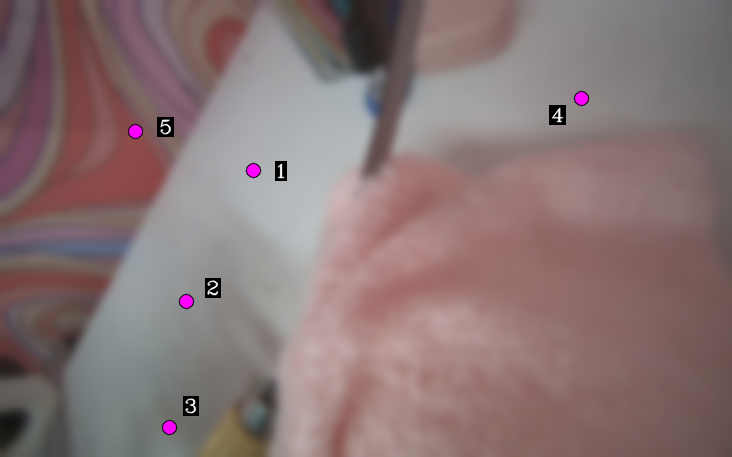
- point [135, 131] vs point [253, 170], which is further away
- Point [135, 131].
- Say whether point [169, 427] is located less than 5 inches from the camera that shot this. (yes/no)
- No.
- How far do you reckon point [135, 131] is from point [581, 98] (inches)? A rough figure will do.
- 21 inches.
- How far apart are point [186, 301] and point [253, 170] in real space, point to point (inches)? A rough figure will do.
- 6 inches.
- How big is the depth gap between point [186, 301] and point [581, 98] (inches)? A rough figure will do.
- 5 inches.
